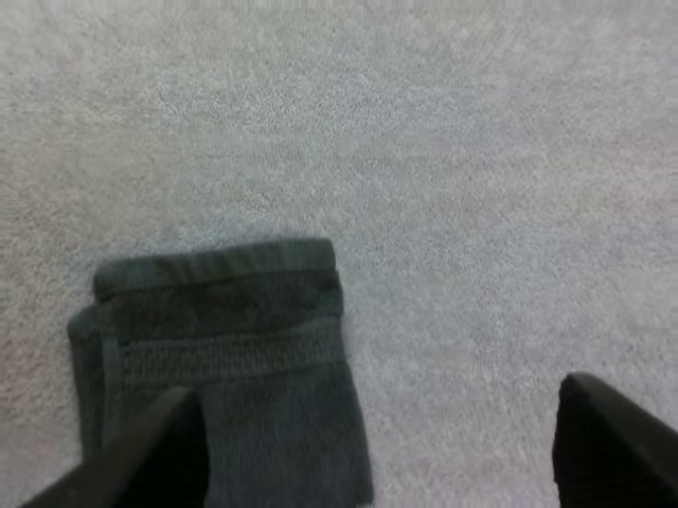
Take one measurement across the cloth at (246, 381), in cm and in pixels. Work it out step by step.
Physical size ≈ 13.9 cm
Opposite edges: (79, 401), (349, 369)
Size in the image = √((349 − 79)² + (401 − 369)²) = 272 px
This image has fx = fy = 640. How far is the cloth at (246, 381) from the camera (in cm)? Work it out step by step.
Distance from the camera = focal length × physical size ÷ size in the image = 640 × 13.9 ÷ 272 = 32.7 cm
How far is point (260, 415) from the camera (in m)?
0.334
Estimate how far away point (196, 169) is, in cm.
37.8
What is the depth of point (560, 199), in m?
0.407
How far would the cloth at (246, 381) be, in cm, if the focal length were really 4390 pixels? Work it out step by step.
Distance from the camera = focal length × physical size ÷ size in the image = 4390 × 13.9 ÷ 272 = 224.3 cm
